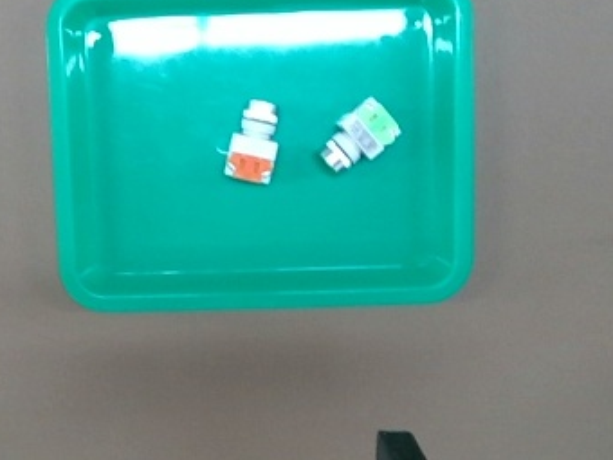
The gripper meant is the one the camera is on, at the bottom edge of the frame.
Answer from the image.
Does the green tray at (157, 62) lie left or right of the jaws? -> Left.
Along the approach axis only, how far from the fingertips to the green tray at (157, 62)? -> 42.3 centimetres.
